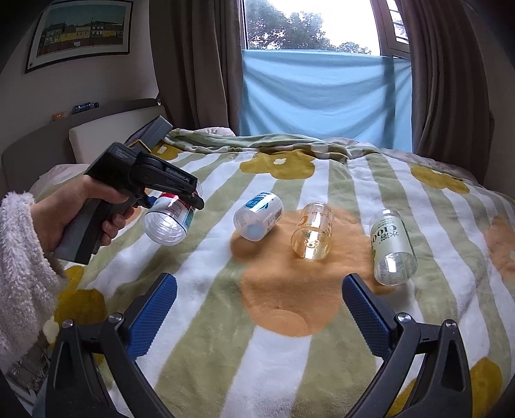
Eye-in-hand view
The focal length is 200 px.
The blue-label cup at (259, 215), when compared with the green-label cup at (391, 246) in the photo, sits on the left.
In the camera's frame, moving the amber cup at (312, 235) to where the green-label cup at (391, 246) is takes 3.1 inches to the right, 0.4 inches down and 3.7 inches back.
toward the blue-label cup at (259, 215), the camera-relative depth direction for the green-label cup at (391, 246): farther
